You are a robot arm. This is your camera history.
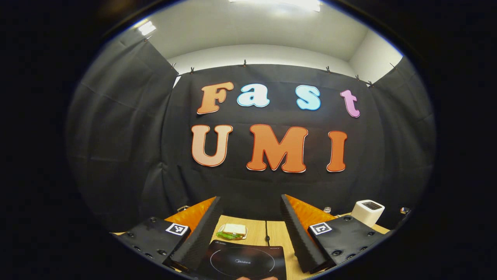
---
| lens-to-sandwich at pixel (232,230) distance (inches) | 16.4 |
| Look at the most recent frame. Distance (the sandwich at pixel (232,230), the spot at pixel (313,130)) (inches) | 28.4 |
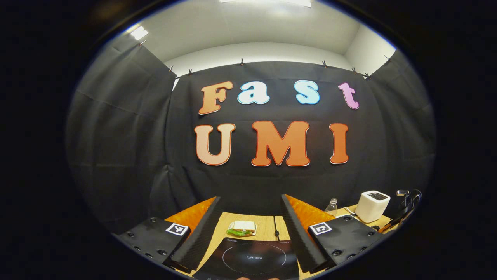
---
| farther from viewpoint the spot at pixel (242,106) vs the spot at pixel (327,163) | spot at pixel (242,106) |
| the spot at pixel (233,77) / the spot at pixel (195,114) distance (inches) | 17.5 |
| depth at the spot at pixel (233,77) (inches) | 33.4 |
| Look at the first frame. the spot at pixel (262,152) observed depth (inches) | 26.1 |
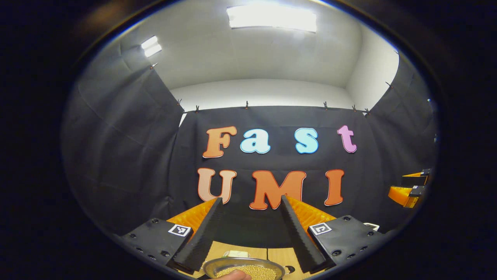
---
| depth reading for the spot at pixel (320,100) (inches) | 67.8 |
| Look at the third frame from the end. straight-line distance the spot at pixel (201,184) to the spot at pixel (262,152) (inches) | 18.1 |
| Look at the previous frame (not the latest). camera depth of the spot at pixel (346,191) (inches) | 20.5 |
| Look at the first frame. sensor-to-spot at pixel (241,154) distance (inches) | 27.0 |
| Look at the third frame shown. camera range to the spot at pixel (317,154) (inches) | 28.1 |
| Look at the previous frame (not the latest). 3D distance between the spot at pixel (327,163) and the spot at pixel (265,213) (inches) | 19.9 |
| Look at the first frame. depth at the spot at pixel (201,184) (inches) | 27.9 |
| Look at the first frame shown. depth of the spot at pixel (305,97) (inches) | 27.1 |
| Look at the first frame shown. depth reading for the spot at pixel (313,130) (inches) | 24.8 |
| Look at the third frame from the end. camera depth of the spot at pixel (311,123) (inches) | 25.2 |
